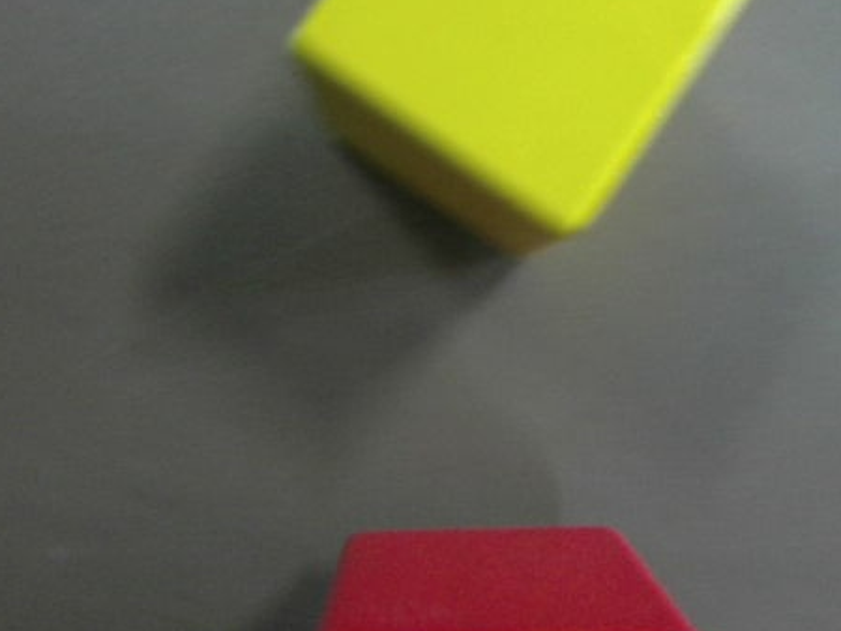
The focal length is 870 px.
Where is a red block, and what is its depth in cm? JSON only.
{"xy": [502, 600], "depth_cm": 11.9}
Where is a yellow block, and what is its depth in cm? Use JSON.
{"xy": [532, 10], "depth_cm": 12.1}
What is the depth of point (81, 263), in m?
0.167
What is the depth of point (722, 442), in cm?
16.7
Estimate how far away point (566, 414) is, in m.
0.167
